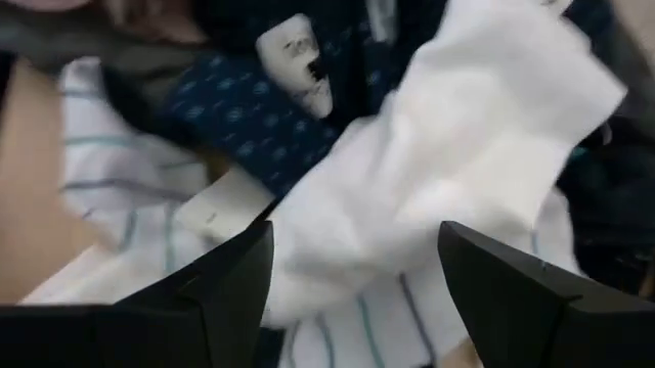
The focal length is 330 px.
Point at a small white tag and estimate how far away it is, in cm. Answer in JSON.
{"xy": [288, 46], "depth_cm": 15.3}
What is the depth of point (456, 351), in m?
0.19
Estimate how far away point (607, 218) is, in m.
0.17
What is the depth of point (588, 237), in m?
0.18
